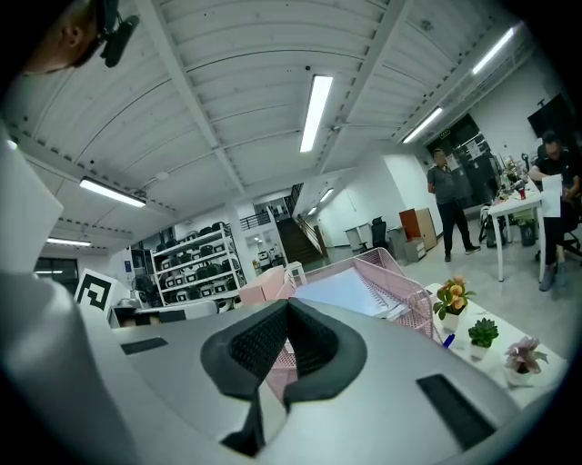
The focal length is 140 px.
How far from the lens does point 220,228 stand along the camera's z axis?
267.8 cm

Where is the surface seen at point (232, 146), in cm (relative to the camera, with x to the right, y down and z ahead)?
(-91.3, -135.7, 192.3)

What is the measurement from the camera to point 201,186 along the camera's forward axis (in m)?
2.573

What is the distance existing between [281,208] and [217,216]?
9.053 feet

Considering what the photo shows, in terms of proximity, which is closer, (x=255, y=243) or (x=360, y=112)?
(x=360, y=112)

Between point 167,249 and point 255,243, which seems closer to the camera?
point 167,249

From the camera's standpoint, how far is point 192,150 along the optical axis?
5.362 ft

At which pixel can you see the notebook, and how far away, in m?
(350,293), 0.259 m

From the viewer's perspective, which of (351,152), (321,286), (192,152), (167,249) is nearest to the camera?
(321,286)

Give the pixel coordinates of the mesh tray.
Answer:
[416,307]

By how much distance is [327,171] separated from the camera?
3.459m

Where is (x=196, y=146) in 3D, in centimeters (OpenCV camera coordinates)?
(-135.8, -124.1, 161.5)

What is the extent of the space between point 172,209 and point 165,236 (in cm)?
527.3

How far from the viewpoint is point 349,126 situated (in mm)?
2141

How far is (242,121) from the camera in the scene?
153.2 centimetres

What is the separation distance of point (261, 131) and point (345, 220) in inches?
158.92

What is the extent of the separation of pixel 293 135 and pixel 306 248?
163.35 inches

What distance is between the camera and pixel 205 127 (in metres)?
1.247

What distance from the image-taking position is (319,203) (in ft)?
18.112
